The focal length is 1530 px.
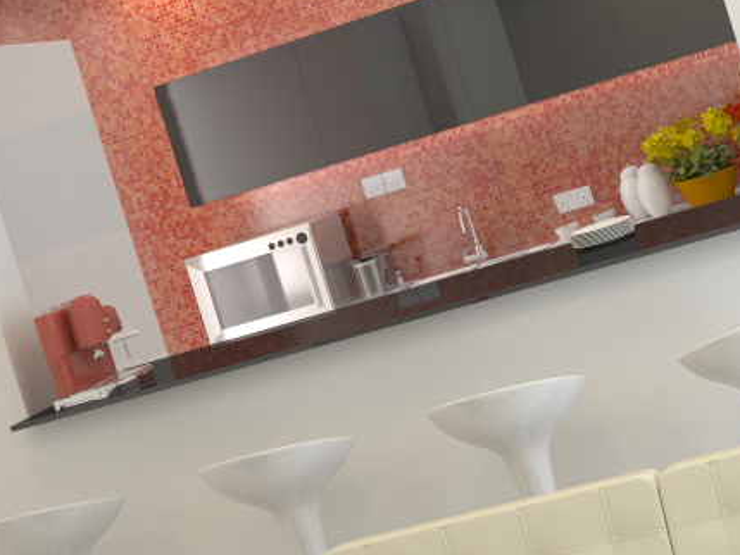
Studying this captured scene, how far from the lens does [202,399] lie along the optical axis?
5119 millimetres

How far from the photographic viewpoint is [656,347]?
4561 millimetres

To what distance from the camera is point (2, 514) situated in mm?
5459

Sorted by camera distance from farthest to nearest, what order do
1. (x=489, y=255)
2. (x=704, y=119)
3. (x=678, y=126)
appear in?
(x=489, y=255)
(x=678, y=126)
(x=704, y=119)

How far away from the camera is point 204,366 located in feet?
16.9

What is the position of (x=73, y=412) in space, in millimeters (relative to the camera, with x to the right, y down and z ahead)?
(-938, 421, 5165)

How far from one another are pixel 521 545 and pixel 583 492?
18 cm

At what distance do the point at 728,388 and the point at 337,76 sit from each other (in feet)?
12.0

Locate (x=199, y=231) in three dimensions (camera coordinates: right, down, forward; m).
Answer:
(-0.92, -0.26, 8.52)

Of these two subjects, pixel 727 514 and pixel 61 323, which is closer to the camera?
pixel 727 514

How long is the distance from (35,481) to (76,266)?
102 centimetres

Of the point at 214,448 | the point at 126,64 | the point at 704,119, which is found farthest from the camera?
the point at 126,64

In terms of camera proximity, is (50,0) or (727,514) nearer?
(727,514)

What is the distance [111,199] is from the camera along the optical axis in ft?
21.2

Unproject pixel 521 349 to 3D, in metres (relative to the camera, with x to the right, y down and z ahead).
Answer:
(0.46, 0.22, 4.71)

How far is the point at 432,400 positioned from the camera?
4.84 meters

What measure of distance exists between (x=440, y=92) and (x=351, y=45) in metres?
0.52

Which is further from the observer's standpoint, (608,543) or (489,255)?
(489,255)

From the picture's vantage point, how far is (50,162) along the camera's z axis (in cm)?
613

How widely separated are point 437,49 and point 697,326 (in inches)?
130

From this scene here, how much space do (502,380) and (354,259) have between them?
3231mm

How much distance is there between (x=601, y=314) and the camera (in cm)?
460

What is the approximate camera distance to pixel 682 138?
703 cm
